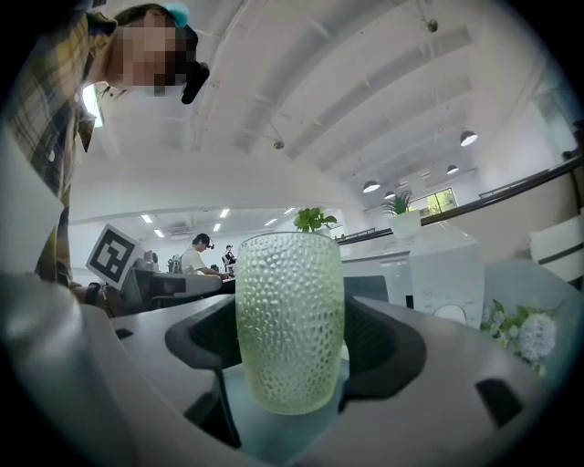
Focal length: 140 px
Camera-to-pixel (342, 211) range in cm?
about 555 cm
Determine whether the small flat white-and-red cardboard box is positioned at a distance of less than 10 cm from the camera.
There isn't a small flat white-and-red cardboard box in this view.
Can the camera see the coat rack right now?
no
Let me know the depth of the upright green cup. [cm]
about 6 cm
